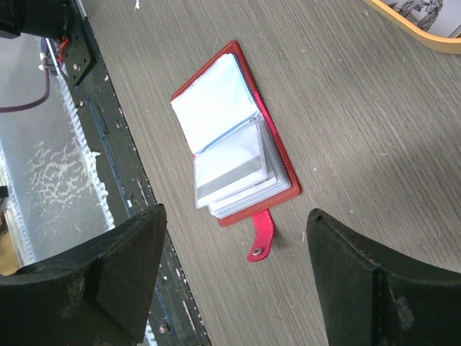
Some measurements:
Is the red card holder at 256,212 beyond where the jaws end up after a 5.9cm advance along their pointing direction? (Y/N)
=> Y
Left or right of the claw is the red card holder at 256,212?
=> Right
